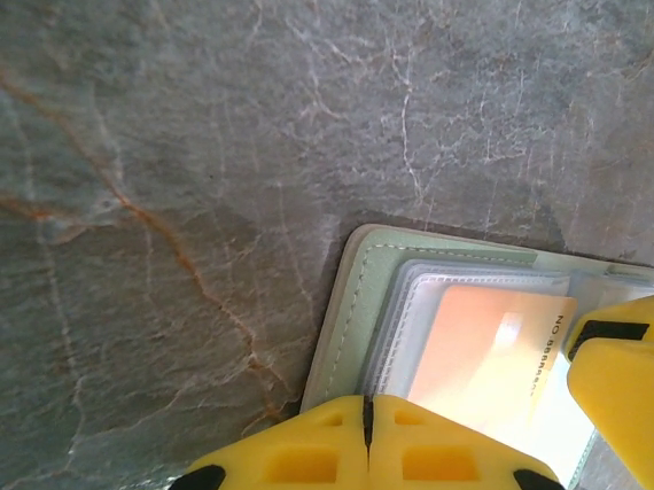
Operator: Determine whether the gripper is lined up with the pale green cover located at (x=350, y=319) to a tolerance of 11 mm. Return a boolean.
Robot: False
